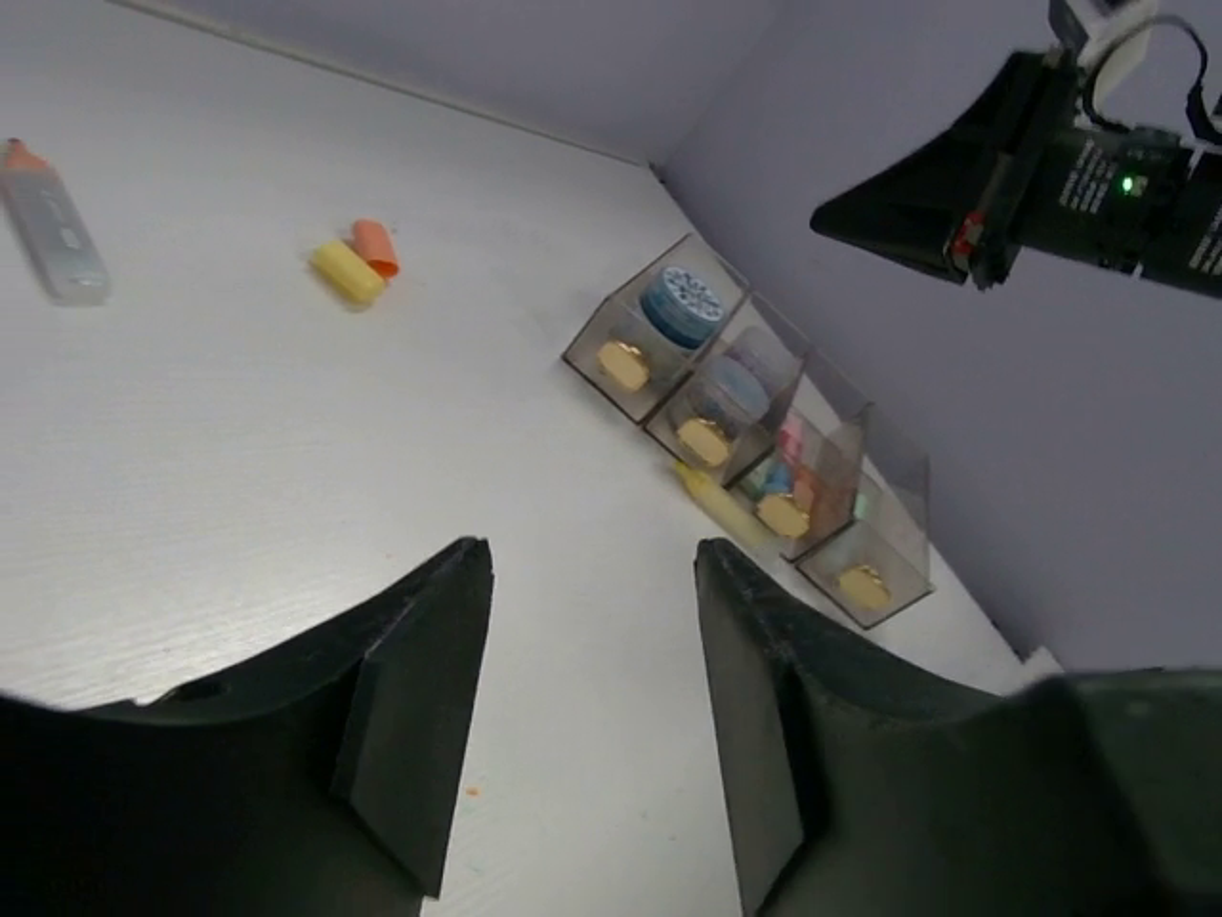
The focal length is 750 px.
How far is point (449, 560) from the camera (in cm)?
12.7
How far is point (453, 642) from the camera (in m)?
0.121
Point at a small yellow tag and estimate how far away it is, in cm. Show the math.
Position in the image: (619, 363)
Edges: (602, 344), (647, 383)
Size in the image = √((647 - 602)² + (383 - 344)²) = 60 px
Real size ≈ 4.2 cm
Depth = focal length · real size / size in the image = 750 · 4.2 / 60 = 52.5 cm
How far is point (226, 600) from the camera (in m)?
0.299
